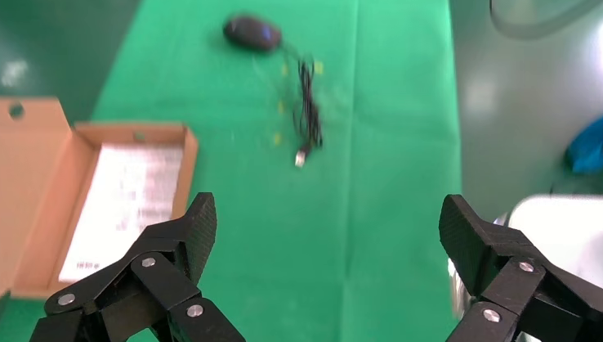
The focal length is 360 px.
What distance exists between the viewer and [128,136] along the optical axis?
1.744ft

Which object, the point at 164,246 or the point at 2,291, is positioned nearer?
the point at 164,246

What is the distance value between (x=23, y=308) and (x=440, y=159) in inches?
23.04

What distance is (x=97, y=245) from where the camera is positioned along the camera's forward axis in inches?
18.92

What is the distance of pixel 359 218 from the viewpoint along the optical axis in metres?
0.47

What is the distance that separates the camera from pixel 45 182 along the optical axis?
490 mm

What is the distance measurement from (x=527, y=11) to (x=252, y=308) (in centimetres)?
65.4

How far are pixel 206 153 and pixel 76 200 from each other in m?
0.20

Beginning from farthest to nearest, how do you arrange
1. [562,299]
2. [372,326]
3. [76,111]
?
[76,111] > [372,326] > [562,299]

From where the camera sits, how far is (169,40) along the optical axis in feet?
2.09

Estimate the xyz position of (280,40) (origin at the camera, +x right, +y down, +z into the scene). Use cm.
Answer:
(-3.5, -22.2, 61.2)

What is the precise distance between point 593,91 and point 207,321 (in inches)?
25.99

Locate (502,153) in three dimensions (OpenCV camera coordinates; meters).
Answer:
(0.284, -0.025, 0.495)

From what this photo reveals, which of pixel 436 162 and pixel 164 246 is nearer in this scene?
pixel 164 246

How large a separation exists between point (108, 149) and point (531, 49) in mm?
688

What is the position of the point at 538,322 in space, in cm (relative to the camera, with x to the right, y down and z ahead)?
(6.9, 4.4, 10.0)

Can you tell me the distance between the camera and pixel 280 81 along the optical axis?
0.58 m

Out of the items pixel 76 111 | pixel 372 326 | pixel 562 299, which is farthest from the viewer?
pixel 76 111

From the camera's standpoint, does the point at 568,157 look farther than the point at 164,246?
Yes

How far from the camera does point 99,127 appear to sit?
520 mm

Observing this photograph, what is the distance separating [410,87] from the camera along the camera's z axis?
55.3 cm

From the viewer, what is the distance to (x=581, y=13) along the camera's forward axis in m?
0.59

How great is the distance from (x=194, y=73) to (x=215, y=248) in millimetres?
302
